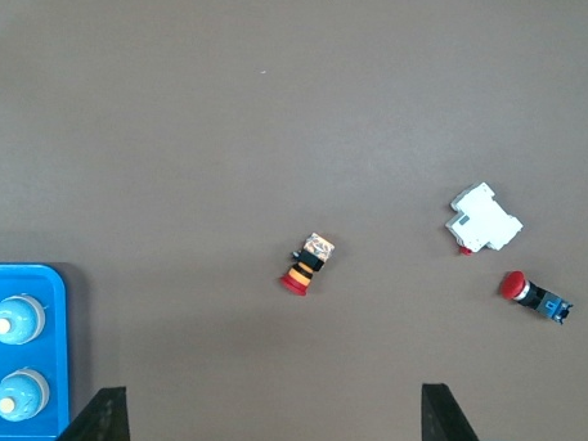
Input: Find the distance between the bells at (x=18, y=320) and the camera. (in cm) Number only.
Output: 63.5
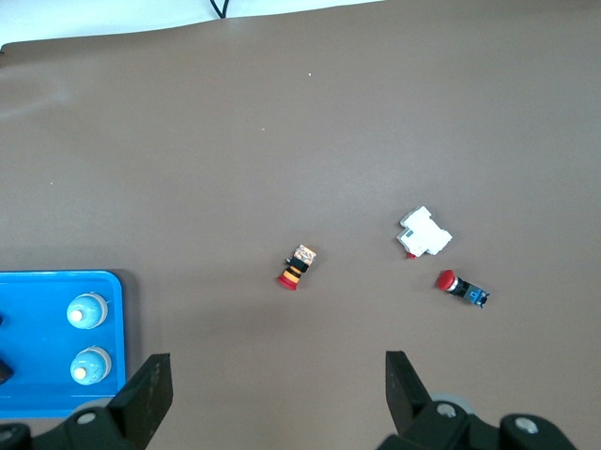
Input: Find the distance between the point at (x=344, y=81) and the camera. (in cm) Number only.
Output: 64.2
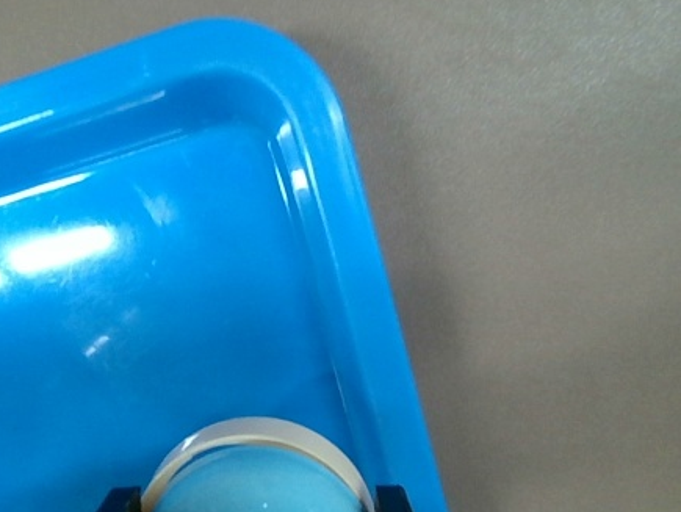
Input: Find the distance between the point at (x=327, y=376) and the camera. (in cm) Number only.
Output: 19.5
